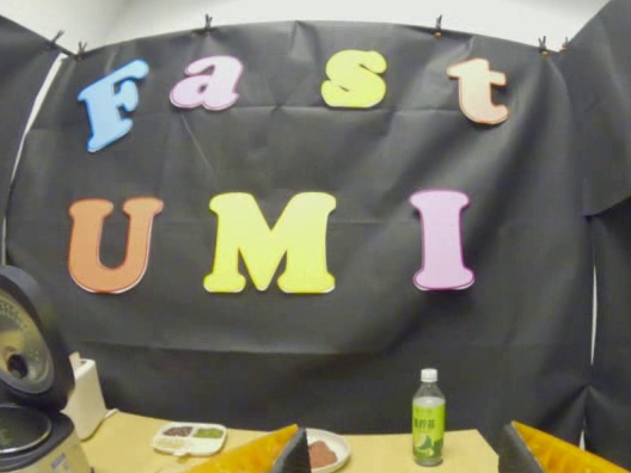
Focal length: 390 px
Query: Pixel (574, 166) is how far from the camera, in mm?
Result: Approx. 949 millimetres.
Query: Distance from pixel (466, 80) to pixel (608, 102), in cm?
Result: Approx. 44.7 centimetres.
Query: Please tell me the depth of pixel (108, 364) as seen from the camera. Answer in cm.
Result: Approx. 92.0 centimetres.
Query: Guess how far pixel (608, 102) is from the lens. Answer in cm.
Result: Approx. 77.7 centimetres.
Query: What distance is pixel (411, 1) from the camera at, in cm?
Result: Approx. 113.7 centimetres.
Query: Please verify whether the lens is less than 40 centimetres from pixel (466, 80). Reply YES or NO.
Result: NO.
